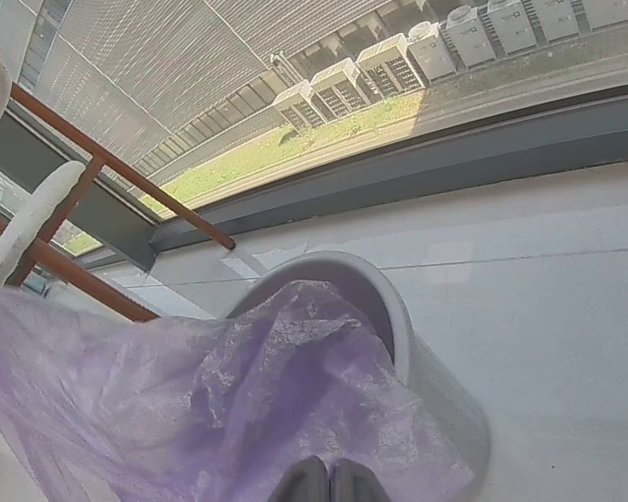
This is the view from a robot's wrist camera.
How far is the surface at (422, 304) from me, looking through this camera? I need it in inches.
19.9 inches.
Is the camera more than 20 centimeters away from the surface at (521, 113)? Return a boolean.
True
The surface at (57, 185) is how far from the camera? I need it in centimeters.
50.4 centimeters.
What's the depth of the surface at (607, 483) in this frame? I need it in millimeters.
256 millimeters.
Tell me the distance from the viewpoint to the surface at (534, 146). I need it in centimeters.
46.0 centimeters.
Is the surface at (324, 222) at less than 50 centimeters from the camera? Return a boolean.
False
